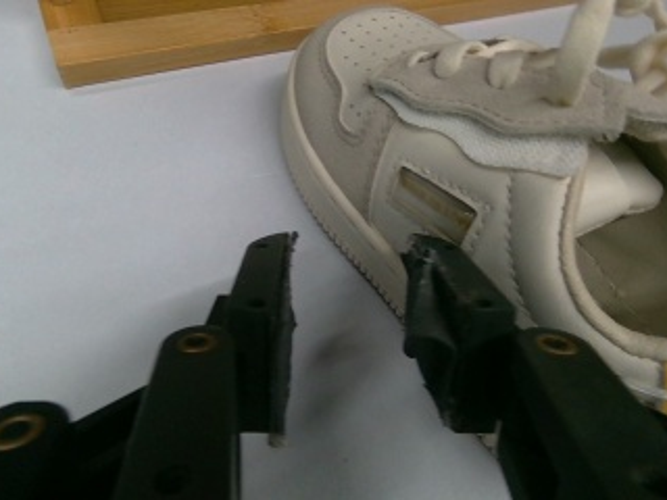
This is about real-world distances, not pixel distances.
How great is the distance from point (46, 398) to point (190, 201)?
0.07 metres

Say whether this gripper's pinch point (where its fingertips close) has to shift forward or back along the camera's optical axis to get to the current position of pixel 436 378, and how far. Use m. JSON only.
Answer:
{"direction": "back", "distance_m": 0.033}

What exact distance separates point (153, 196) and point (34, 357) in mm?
58

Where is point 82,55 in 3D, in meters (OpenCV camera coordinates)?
(-0.091, -0.070, 0.158)

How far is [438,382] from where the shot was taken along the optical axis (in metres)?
0.08

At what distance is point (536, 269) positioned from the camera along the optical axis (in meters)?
0.10

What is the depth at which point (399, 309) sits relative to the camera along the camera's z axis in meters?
0.13

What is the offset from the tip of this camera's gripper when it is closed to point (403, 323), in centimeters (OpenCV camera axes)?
(1.7, 1.5, 2.4)

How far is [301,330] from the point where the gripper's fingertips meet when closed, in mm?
27

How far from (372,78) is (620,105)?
0.06m

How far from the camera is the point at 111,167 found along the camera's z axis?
0.480ft

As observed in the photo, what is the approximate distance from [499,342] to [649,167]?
8.6cm

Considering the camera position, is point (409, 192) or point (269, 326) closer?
point (269, 326)

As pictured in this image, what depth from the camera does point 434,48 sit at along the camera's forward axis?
0.430 ft

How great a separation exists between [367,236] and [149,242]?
0.07 meters

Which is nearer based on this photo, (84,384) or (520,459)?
(520,459)

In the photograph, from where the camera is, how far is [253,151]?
16.1cm

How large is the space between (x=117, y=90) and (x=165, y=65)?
0.068ft

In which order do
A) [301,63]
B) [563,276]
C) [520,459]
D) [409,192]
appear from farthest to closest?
[301,63]
[409,192]
[563,276]
[520,459]

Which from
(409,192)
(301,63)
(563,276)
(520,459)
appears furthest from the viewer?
(301,63)

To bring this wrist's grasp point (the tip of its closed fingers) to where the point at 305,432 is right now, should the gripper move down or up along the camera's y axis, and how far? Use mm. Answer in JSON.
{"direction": "down", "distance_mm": 40}

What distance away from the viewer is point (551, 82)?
0.10 m

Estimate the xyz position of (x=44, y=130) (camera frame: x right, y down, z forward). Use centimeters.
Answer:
(-9.9, -4.1, 14.9)

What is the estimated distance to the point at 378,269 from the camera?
0.13 meters

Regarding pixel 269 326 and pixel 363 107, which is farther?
pixel 363 107

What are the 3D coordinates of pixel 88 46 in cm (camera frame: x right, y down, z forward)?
(-9.0, -7.4, 16.0)

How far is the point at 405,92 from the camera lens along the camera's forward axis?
11.5 centimetres
